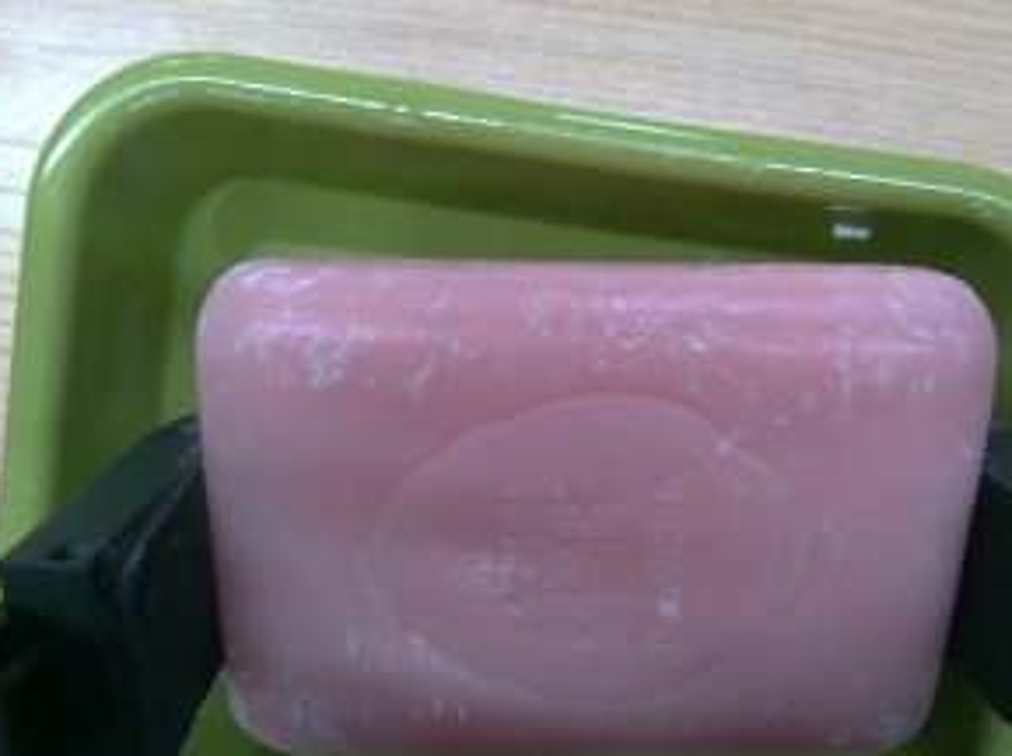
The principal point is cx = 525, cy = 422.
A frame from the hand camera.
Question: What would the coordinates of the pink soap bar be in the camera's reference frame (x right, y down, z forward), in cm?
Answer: 0.6, 0.5, 6.8

